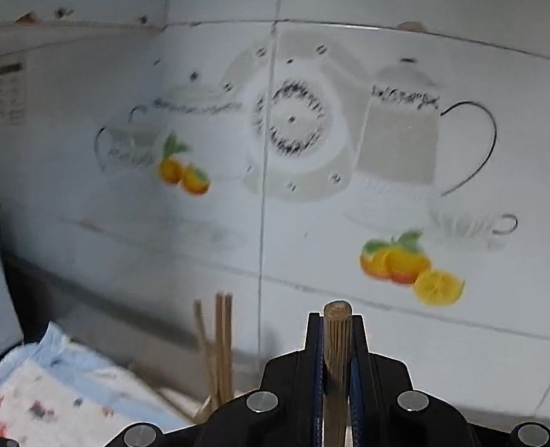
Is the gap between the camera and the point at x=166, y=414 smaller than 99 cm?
yes
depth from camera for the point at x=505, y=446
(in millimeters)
about 60 mm
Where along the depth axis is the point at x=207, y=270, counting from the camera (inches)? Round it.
about 17 in
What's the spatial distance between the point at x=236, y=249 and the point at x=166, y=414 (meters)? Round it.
about 0.26 m
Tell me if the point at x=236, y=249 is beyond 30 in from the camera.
no
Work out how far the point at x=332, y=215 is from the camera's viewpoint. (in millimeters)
about 351 mm
